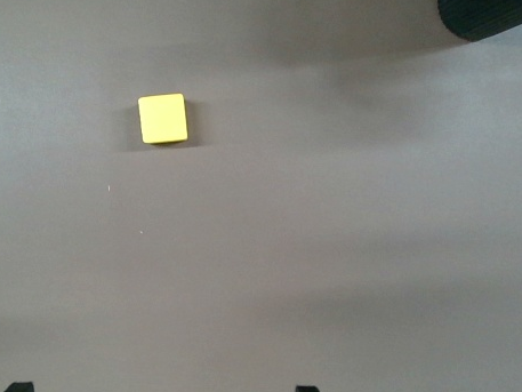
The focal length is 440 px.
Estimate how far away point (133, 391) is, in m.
0.60
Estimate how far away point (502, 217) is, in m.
0.56
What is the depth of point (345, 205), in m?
0.55
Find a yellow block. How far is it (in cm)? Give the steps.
Pixel: (163, 122)
Edge pixels: (160, 94), (165, 142)
Apparent size = sqrt((165 - 160)**2 + (142 - 94)**2) = 48 px
True size ~ 5.2 cm
Distance = focal length * true size / apparent size = 440 * 5.2 / 48 = 47.7 cm
